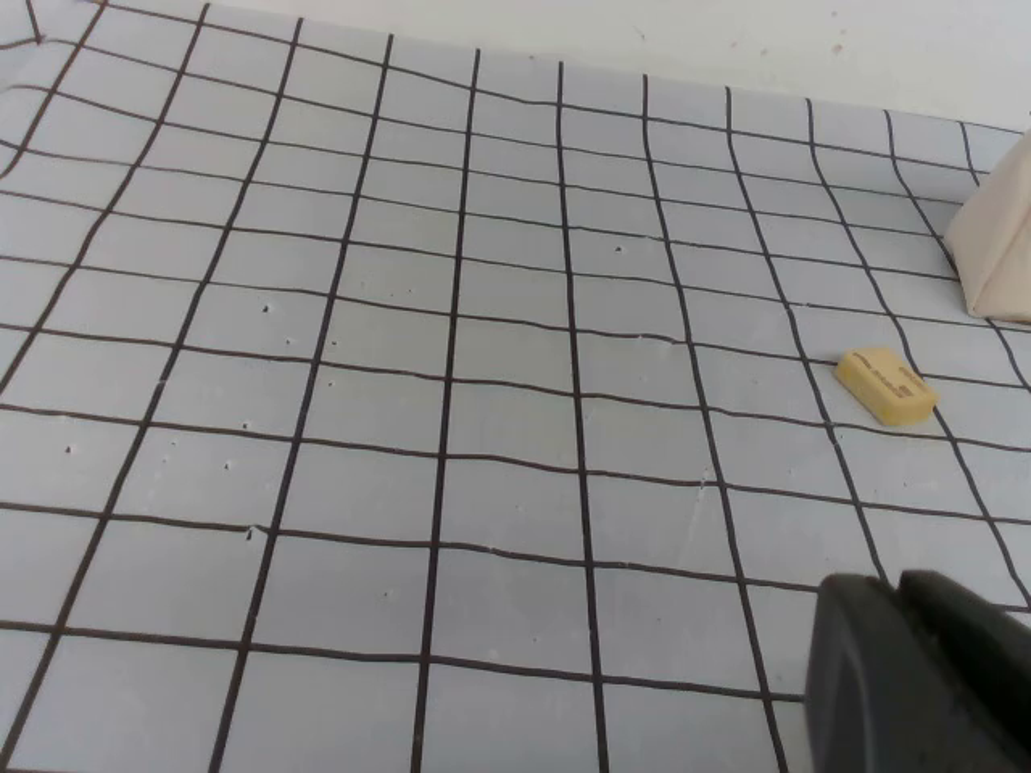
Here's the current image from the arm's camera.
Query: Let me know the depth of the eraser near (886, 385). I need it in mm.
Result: 412 mm
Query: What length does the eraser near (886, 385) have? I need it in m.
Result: 0.042 m
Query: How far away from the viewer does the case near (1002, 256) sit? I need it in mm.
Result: 455 mm
